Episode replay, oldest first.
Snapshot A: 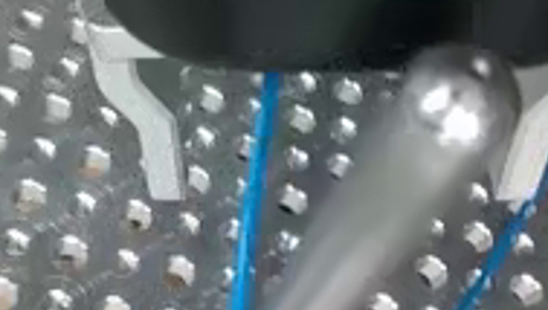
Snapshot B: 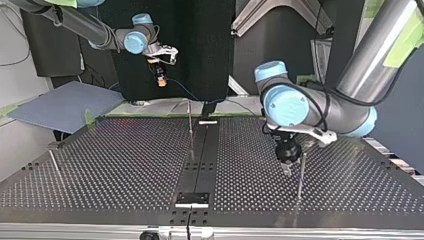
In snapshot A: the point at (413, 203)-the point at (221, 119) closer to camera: point at (413, 203)
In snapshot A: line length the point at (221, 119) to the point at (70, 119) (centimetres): 4.3
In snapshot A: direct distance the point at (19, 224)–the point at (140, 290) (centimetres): 3.6
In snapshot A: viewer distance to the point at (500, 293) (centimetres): 25.1
